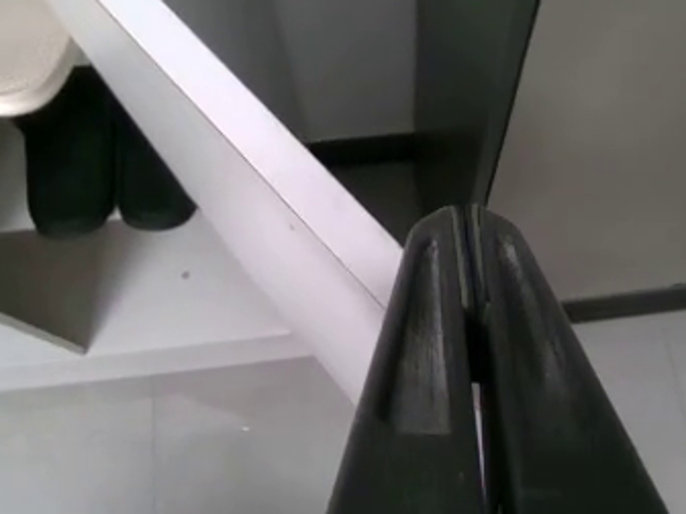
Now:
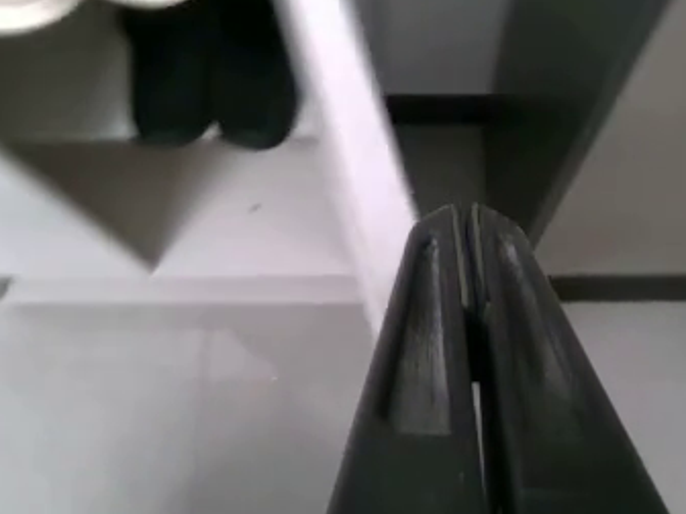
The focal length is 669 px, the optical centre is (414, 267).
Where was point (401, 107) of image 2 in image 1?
[328, 151]
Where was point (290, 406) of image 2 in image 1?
[247, 469]
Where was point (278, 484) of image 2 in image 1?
out of view
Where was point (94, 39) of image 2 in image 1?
out of view
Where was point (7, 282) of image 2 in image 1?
out of view
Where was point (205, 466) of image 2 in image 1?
out of view
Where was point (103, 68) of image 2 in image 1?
out of view
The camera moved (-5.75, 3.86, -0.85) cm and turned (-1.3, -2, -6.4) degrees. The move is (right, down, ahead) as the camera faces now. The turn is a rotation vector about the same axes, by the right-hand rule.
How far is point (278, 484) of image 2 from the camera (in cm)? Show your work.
In image 1: out of view, so can't triangulate
Depth ≈ 100.0 cm
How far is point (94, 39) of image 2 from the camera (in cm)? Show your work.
In image 1: out of view, so can't triangulate
Depth ≈ 68.0 cm
